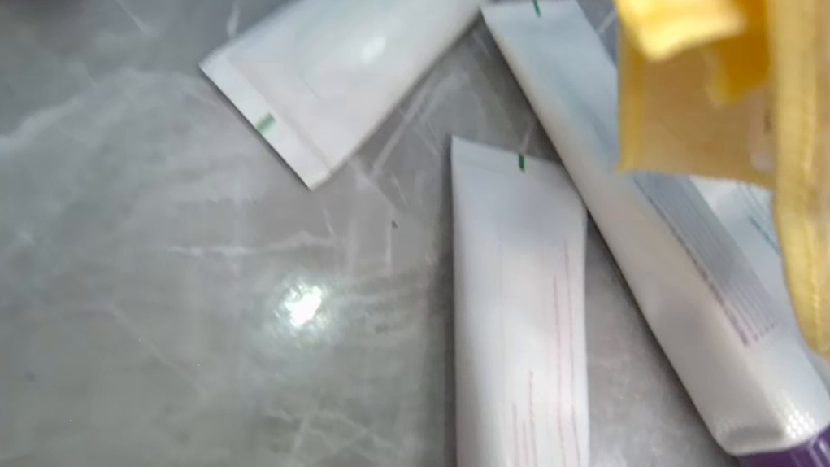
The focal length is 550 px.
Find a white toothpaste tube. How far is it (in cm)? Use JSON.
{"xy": [519, 224], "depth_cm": 16.9}
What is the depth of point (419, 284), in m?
0.17
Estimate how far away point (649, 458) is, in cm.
16.9
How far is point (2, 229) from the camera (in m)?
0.14
